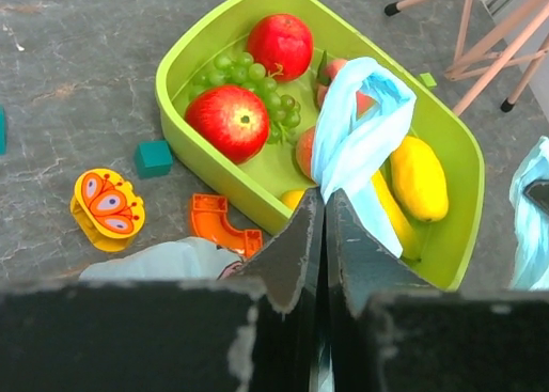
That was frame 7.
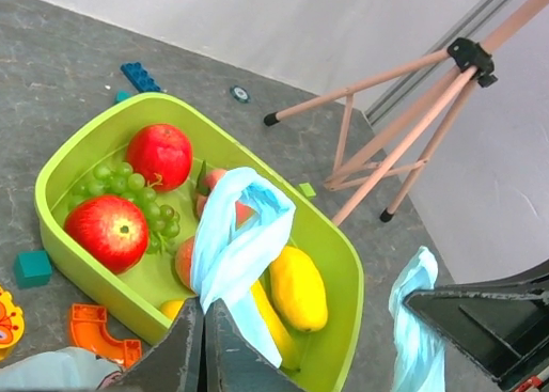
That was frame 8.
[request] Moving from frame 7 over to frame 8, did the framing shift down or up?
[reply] Up
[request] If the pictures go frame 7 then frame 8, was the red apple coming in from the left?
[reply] No
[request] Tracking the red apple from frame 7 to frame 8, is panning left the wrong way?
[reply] No
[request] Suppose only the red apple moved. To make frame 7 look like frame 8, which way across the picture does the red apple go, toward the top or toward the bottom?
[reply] Toward the bottom
